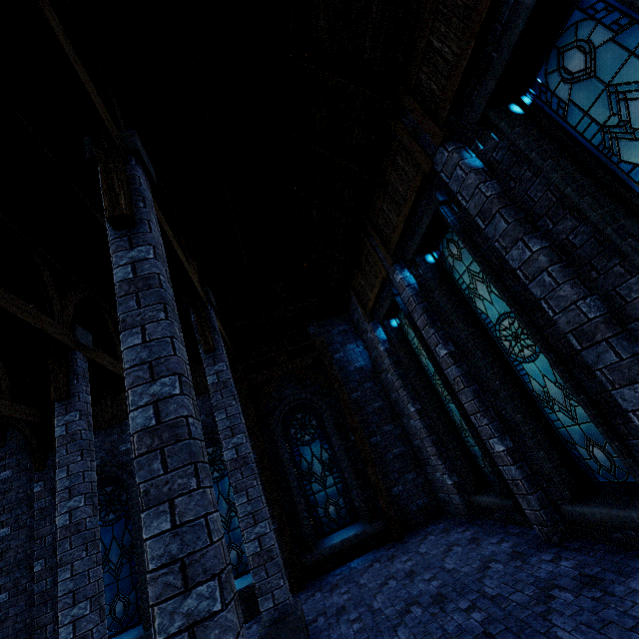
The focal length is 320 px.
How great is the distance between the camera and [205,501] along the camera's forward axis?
102 inches

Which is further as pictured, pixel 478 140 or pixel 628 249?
pixel 478 140

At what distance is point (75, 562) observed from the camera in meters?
5.48

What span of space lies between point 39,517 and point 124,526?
2188 mm

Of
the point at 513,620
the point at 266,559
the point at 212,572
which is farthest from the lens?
the point at 266,559

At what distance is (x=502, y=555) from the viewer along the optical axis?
5.47m

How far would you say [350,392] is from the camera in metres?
10.8

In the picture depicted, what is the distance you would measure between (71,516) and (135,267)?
5.32 m

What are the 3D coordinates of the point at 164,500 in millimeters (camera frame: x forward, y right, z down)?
(2527, -1228, 1433)

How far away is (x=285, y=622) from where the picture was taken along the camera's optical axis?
517 centimetres

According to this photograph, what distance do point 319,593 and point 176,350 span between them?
7432 millimetres

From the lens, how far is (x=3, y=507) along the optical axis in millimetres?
8891

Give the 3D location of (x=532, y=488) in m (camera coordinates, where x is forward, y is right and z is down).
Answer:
(5.39, 3.60, 2.86)

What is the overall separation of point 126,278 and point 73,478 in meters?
5.04

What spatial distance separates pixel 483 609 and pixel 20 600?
10.9 meters

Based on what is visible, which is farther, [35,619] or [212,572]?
[35,619]

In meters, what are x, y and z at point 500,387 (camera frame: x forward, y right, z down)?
(5.48, 3.11, 1.17)

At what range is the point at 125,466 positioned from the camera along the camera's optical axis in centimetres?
947

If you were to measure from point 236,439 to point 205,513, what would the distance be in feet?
13.5

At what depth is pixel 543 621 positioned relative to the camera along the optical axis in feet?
11.8

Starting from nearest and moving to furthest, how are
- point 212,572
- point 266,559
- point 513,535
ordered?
point 212,572
point 266,559
point 513,535

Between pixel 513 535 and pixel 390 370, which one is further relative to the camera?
pixel 390 370

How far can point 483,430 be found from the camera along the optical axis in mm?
6023
